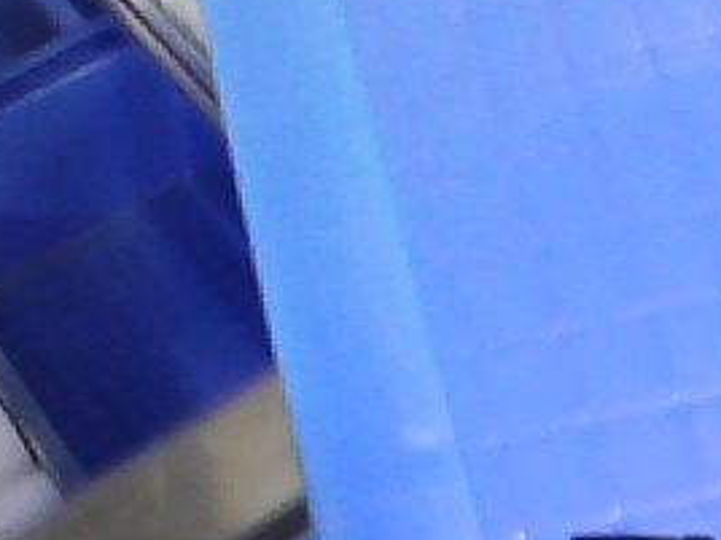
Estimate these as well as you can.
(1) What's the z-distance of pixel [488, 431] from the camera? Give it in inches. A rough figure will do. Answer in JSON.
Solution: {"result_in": 11}
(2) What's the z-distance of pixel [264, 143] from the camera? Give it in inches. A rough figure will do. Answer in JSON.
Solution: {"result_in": 5}
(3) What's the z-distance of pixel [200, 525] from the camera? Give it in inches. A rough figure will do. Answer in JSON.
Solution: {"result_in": 15}
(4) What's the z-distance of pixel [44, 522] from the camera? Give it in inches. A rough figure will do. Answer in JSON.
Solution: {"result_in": 15}
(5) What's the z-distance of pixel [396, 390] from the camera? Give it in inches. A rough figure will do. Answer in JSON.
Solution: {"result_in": 5}
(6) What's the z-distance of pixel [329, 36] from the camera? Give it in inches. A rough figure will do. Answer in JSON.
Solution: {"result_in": 5}
